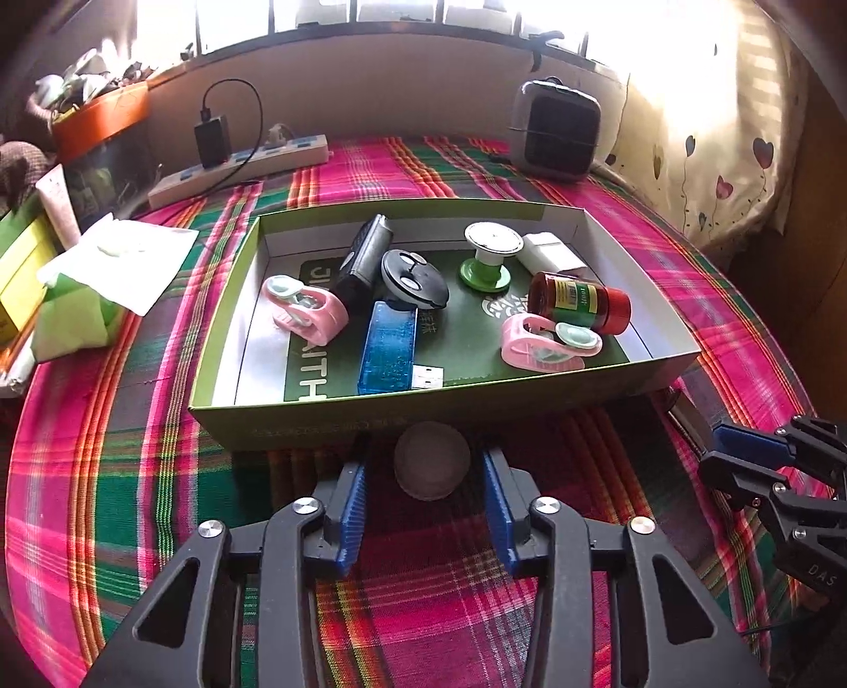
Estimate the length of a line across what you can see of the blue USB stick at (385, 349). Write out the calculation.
True size ≈ 2.2 cm
Edges: (364, 346), (413, 354)
Apparent size = √((413 - 364)² + (354 - 346)²) = 50 px
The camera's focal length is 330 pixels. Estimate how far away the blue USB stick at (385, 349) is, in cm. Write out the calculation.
Distance = focal length · true size / apparent size = 330 · 2.2 / 50 = 14.5 cm
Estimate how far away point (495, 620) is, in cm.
8.9
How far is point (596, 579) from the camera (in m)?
0.097
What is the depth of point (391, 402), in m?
0.107
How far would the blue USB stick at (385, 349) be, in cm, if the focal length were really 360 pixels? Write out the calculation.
Distance = focal length · true size / apparent size = 360 · 2.2 / 50 = 15.8 cm
